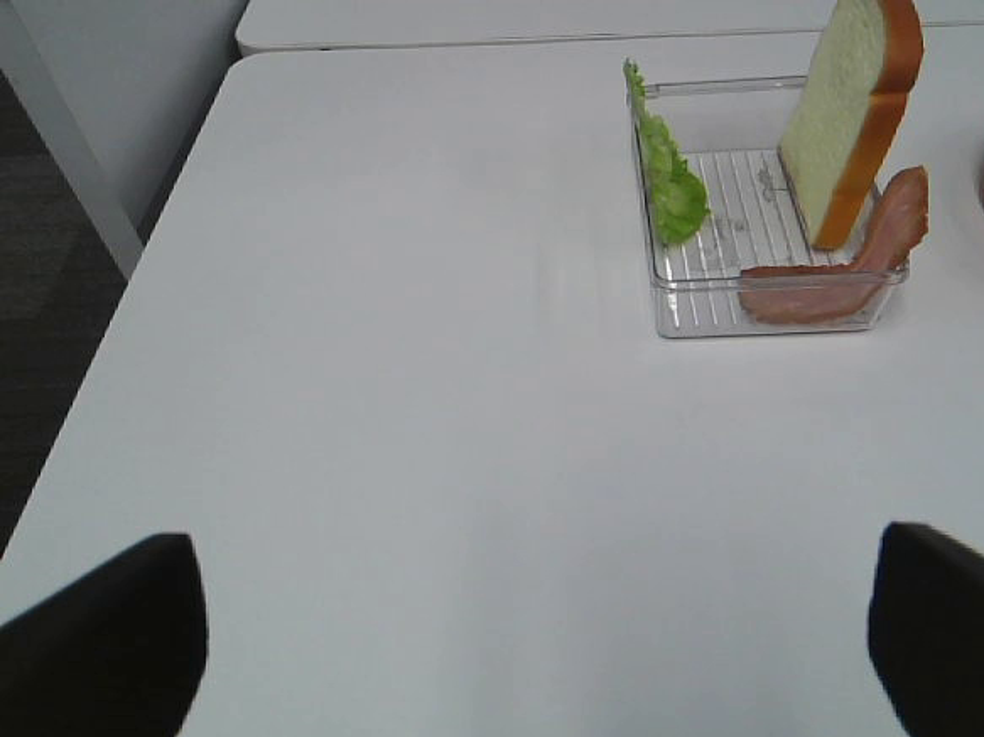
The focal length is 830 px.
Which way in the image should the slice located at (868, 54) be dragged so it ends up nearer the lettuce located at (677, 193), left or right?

Left.

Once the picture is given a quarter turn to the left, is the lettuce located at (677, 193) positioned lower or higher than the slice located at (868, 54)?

Lower.

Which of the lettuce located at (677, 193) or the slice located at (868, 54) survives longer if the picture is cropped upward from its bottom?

The slice.

